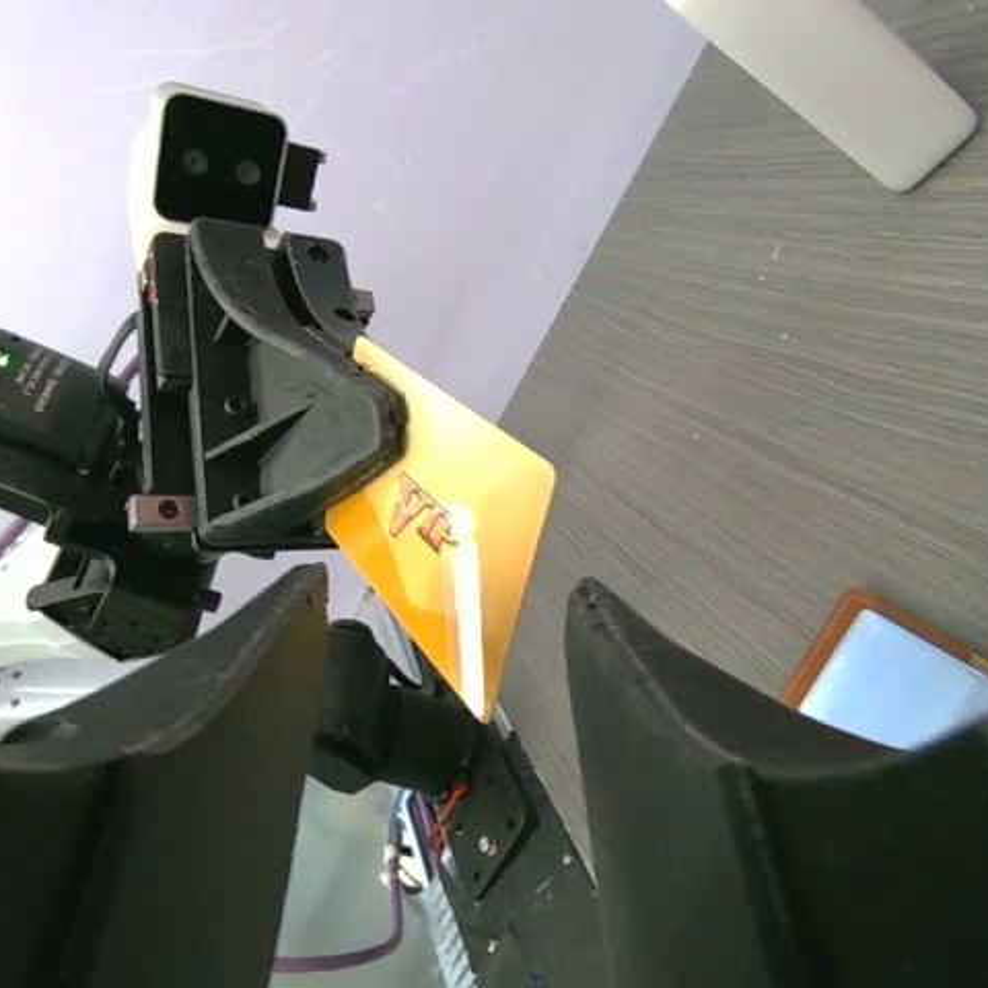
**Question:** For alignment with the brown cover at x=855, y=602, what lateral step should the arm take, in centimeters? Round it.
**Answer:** right 16 cm

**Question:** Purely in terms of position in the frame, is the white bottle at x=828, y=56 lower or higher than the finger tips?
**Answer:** higher

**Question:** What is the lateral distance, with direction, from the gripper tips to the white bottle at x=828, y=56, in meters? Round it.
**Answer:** right 0.16 m

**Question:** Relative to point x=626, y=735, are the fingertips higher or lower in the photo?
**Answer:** higher

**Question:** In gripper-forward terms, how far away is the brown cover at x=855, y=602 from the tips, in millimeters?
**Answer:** approx. 93 mm

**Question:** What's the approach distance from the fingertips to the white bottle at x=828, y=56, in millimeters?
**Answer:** approx. 291 mm

